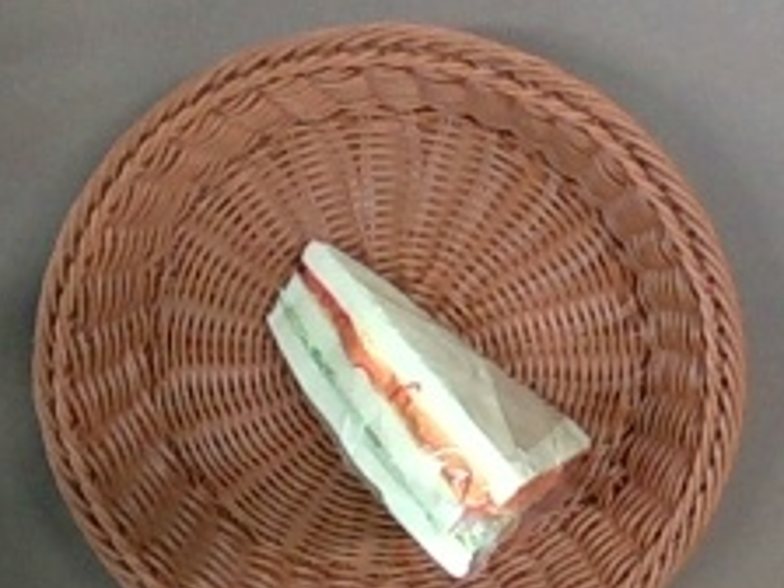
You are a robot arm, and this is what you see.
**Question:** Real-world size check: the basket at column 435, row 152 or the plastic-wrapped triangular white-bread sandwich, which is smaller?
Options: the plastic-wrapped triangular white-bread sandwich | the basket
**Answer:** the plastic-wrapped triangular white-bread sandwich

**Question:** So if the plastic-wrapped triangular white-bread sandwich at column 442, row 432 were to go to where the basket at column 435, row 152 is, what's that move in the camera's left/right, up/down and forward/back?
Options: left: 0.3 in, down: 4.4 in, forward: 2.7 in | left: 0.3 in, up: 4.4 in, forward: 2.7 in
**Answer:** left: 0.3 in, up: 4.4 in, forward: 2.7 in

